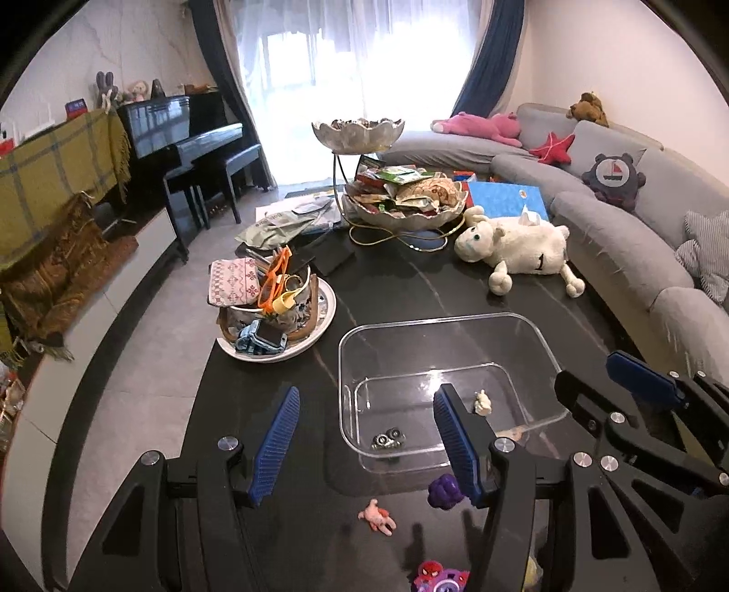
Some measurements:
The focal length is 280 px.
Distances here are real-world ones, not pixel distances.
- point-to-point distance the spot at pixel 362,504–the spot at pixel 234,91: 288 cm
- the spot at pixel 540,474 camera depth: 6 cm
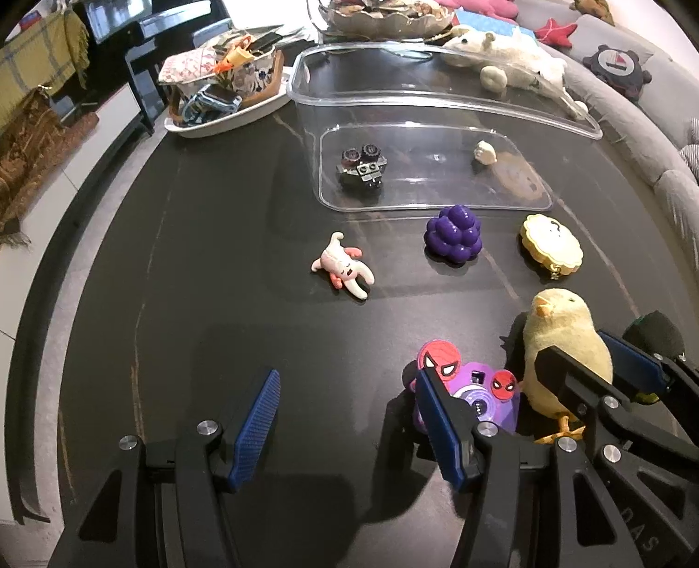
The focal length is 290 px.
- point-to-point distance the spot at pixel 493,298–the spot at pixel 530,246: 5 cm
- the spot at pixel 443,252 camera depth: 18 cm
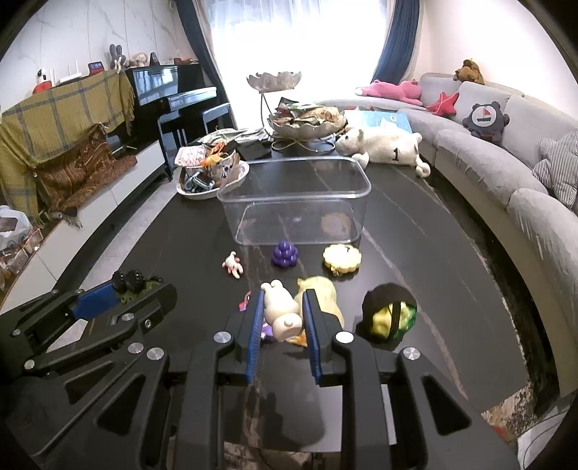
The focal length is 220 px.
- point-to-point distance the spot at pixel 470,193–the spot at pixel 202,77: 308 cm
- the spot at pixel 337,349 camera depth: 7 cm
